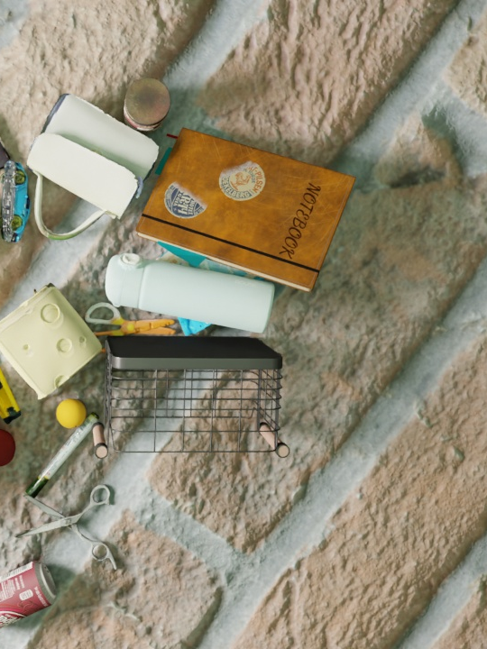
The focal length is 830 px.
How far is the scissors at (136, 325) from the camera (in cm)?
112.2
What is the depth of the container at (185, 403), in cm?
105.4
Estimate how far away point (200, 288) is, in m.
1.00
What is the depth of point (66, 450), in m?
1.13
